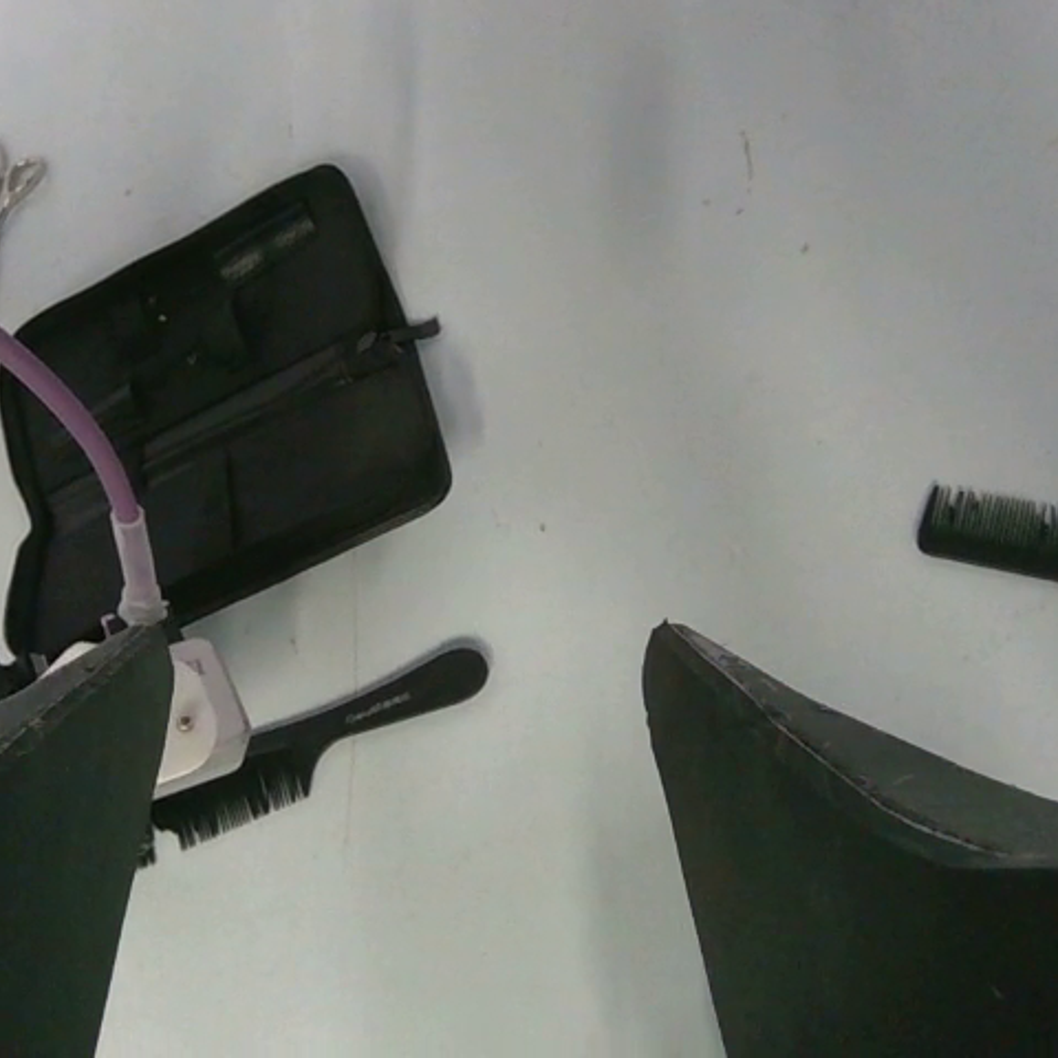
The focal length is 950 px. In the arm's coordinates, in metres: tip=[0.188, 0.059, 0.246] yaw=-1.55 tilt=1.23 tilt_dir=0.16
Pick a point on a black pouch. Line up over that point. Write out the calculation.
Black pouch: at (234, 358)
Going straight down, the gripper lands at: (642, 763)
Error right in the image ≈ -0.179 m
Error up in the image ≈ 0.199 m
Image right, in the arm's axes = (cos(yaw), sin(yaw)) = (cos(-1.55), sin(-1.55)) = (0.021, -1.000)
Image up, in the arm's axes = (-sin(yaw), cos(yaw)) = (1.000, 0.021)
Move = error right * image right + error up * image up = -0.179 * (0.021, -1.000) + 0.199 * (1.000, 0.021) = (0.195, 0.183) m
Goal = tip + move = (0.188, 0.059) + (0.195, 0.183) = (0.383, 0.242) m
Length of the move = sqrt(0.195^2 + 0.183^2) = 0.267 m
Lined up before the move (within 0.02 m)? 0.267 >= 0.02, so no
